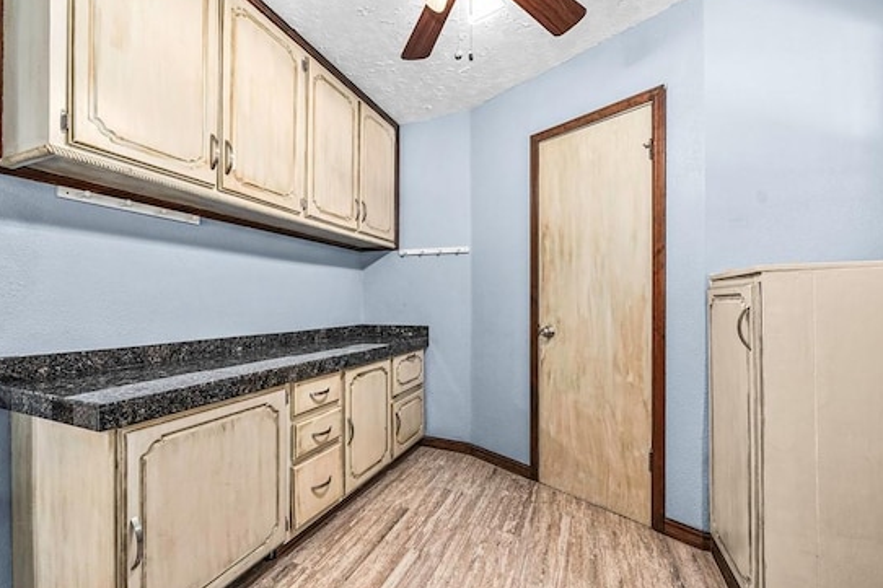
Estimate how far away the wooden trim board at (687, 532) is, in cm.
188.7
